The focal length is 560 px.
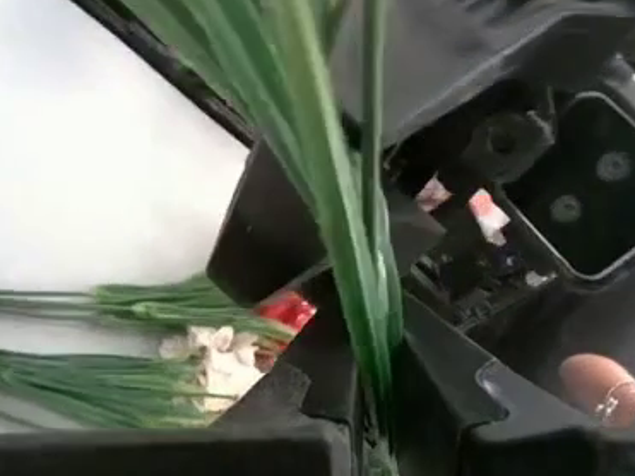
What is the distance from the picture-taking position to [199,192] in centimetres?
44.9

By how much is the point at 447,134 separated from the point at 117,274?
0.233m

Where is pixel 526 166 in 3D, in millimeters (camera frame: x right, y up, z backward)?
(59, 20, -156)

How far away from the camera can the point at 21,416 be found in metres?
0.230

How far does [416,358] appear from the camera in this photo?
7.6cm

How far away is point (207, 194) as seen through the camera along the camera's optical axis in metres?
0.457

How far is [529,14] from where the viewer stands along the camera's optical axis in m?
0.109

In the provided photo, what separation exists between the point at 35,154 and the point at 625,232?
0.309m

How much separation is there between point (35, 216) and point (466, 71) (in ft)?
0.888

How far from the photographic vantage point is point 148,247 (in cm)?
35.8

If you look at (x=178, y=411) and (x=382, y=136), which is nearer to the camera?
(x=382, y=136)

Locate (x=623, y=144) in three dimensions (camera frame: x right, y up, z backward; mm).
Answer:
(84, 26, -150)

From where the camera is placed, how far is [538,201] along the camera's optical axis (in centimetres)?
16.9

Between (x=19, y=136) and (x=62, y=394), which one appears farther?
(x=19, y=136)

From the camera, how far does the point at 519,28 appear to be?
0.106 metres

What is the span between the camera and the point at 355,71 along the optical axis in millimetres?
81

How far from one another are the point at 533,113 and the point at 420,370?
0.095 metres

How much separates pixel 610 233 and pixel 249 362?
0.220 meters

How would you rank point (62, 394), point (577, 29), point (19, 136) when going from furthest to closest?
point (19, 136)
point (62, 394)
point (577, 29)

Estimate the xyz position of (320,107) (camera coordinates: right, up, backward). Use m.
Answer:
(0.000, 0.019, -0.079)

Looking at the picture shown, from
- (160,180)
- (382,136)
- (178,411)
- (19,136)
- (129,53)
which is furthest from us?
(129,53)

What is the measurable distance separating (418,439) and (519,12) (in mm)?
85

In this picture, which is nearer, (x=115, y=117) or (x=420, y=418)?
(x=420, y=418)
